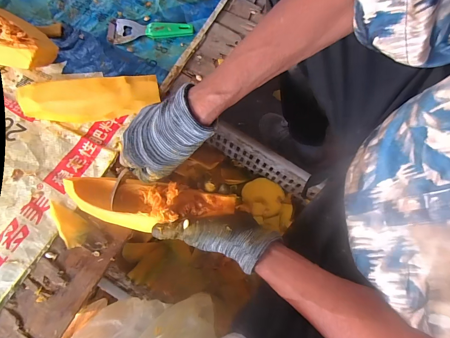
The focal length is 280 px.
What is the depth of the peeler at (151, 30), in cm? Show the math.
Endpoints: (107, 31), (194, 31)
Real size ≈ 15.5 cm
Size in the image = 194 - 107 = 87 px
Depth = focal length × real size / size in the image = 280 × 15.5 / 87 = 49.9 cm
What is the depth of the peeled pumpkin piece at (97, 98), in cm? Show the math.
Endpoints: (19, 105), (159, 95)
Real size ≈ 21.3 cm
Size in the image = √((159 - 19)² + (105 - 95)²) = 140 px
Depth = focal length × real size / size in the image = 280 × 21.3 / 140 = 42.6 cm
